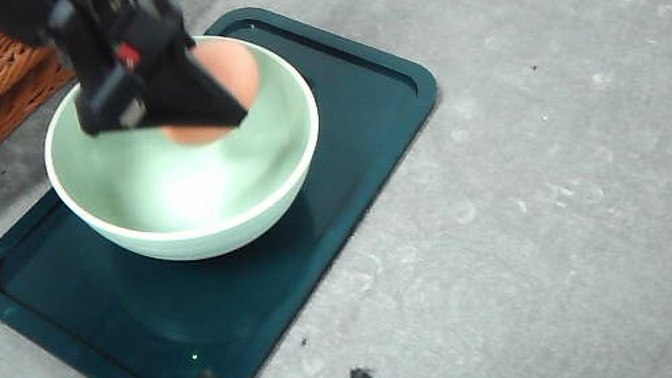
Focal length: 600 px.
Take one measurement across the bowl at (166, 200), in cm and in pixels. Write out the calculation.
True size ≈ 12.6 cm
Opposite edges: (58, 194), (317, 125)
Size in the image = √((317 − 58)² + (194 − 125)²) = 268 px
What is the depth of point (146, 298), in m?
0.32
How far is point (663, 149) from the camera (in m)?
0.35
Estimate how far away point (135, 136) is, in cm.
34.2
